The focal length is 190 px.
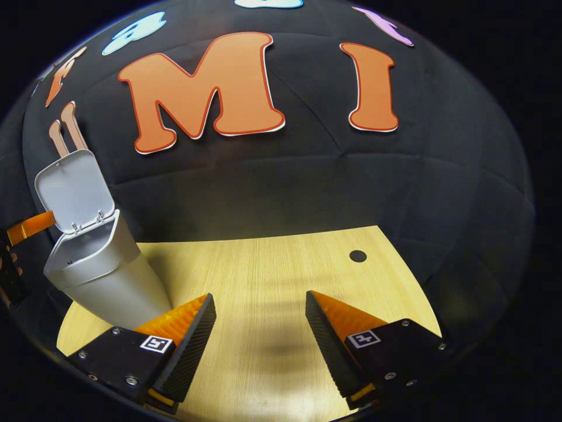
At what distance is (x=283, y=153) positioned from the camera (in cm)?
40.5

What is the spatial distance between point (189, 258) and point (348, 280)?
0.466 metres

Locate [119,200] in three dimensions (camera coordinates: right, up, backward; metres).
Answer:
(-0.485, 0.043, -0.413)

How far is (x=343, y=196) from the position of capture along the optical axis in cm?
50.6

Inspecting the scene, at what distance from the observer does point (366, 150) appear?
417mm

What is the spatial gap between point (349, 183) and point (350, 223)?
0.169m

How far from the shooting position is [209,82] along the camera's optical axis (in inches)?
10.68

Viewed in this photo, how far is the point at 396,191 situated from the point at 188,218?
2.092 ft

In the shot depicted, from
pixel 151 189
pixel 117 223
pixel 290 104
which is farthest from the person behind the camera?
pixel 151 189

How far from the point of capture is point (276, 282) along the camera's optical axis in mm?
444

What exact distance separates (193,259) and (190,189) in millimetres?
247

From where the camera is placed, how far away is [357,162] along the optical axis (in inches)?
17.25

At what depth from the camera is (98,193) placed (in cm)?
26.6

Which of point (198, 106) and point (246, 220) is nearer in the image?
point (198, 106)

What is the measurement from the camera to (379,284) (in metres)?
0.404

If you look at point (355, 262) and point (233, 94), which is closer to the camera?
point (233, 94)

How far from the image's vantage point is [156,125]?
1.002 ft

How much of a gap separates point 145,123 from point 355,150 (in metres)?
0.495

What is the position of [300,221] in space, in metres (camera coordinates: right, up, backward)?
(0.057, -0.036, -0.556)

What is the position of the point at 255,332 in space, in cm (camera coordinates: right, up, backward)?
(-4.3, -29.2, -31.9)

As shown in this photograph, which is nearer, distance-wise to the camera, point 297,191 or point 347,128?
point 347,128

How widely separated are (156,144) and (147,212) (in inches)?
9.88

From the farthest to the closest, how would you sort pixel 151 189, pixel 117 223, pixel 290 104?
pixel 151 189 > pixel 290 104 > pixel 117 223
